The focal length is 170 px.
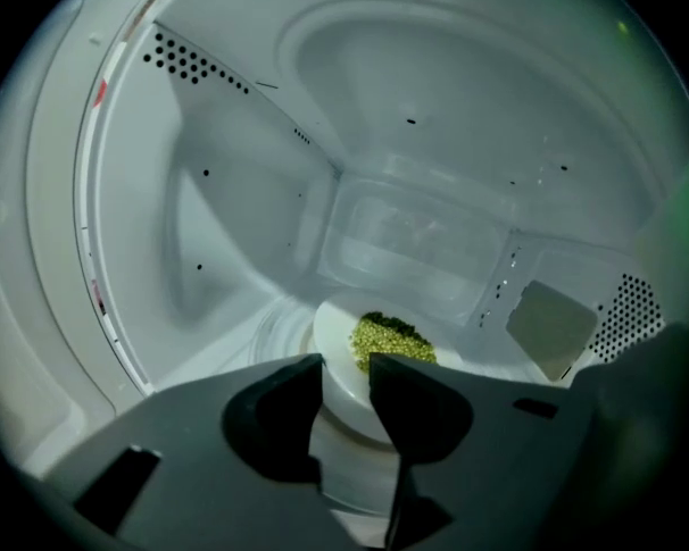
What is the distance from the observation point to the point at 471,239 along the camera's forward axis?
22.3 cm

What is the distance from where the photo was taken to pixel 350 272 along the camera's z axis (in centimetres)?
28.8

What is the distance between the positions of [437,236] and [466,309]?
0.433ft

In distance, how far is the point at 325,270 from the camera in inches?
11.59

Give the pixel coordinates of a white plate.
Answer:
[334, 344]

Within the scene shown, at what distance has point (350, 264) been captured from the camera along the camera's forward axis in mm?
287

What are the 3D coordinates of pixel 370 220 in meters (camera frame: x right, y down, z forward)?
(0.041, -0.087, 0.263)

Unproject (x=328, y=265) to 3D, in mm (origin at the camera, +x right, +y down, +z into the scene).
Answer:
(-28, -18, 293)

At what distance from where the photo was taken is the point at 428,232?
0.794 ft

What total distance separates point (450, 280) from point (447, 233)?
0.07 m

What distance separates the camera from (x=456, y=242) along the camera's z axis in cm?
23.2

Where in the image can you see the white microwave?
[208, 242]

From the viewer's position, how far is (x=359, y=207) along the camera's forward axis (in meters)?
0.26

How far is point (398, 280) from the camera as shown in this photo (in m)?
0.27
